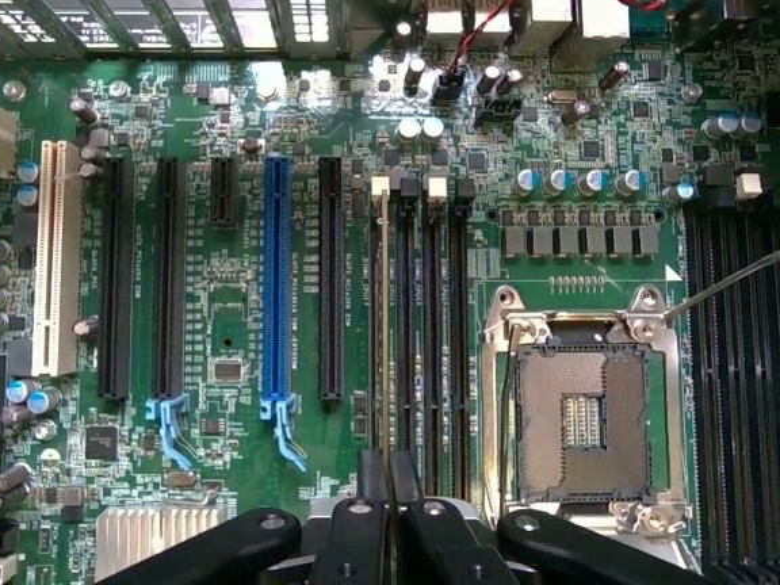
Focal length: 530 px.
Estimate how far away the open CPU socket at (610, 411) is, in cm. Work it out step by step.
Physical size ≈ 7.7 cm
Edges: (484, 413), (681, 411)
Size in pixels = √((681 − 484)² + (413 − 411)²) = 197 px
Distance = focal length × physical size / size in pixels = 530 × 7.7 / 197 = 20.7 cm
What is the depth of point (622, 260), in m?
0.209
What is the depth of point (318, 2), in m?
0.175
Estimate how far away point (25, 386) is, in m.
0.195
